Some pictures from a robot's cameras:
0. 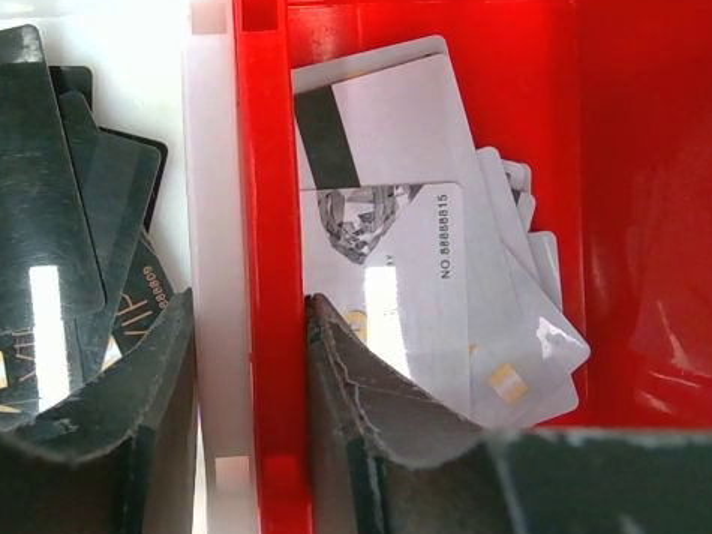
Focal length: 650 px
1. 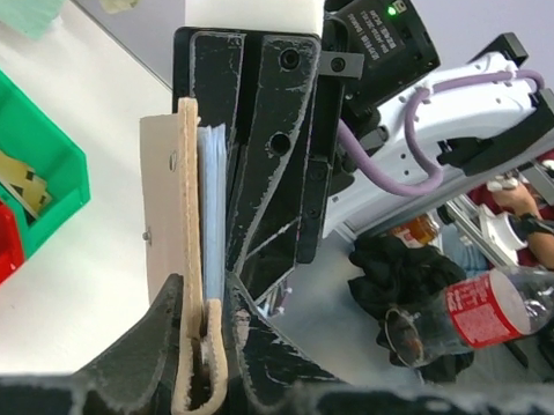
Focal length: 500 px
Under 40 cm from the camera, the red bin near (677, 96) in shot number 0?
Yep.
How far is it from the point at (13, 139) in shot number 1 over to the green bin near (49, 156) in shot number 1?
Around 4.8 cm.
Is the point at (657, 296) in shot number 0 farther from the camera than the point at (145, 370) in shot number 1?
Yep.
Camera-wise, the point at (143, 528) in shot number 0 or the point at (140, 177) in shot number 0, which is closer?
The point at (143, 528) in shot number 0.
